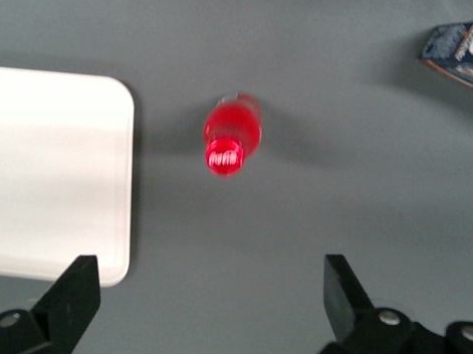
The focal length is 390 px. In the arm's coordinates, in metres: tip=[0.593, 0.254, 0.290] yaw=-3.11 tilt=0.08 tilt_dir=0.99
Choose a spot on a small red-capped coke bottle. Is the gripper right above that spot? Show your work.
Small red-capped coke bottle: pixel (229, 133)
Where the gripper would land: (226, 173)
Offset right in the picture ≈ 0.002 m
Offset up in the picture ≈ 0.025 m
Picture right, in the arm's axes = (cos(yaw), sin(yaw)) = (cos(-3.11), sin(-3.11)) = (-1.000, -0.032)
Picture up, in the arm's axes = (-sin(yaw), cos(yaw)) = (0.032, -1.000)
Move = offset right × picture right + offset up × picture up = 0.002 × (-1.000, -0.032) + 0.025 × (0.032, -1.000) = (-0.001, -0.025) m
New position = tip + move = (0.593, 0.254) + (-0.001, -0.025) = (0.592, 0.229) m
Distance to move = √((-0.001)² + (-0.025)²) = 0.025 m
Lined up (within 0.02 m)? 0.025 ≥ 0.02, so no
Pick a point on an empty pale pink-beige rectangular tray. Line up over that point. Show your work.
Empty pale pink-beige rectangular tray: pixel (9, 171)
Where the gripper would land: (226, 173)
Offset right in the picture ≈ -0.285 m
Offset up in the picture ≈ -0.054 m
Picture right, in the arm's axes = (cos(yaw), sin(yaw)) = (cos(-3.11), sin(-3.11)) = (-1.000, -0.032)
Picture up, in the arm's axes = (-sin(yaw), cos(yaw)) = (0.032, -1.000)
Move = offset right × picture right + offset up × picture up = -0.285 × (-1.000, -0.032) + (-0.054) × (0.032, -1.000) = (0.283, 0.063) m
New position = tip + move = (0.593, 0.254) + (0.283, 0.063) = (0.876, 0.317) m
Distance to move = √(0.283² + 0.063²) = 0.290 m
Lined up already (within 0.02 m)? 0.290 ≥ 0.02, so no
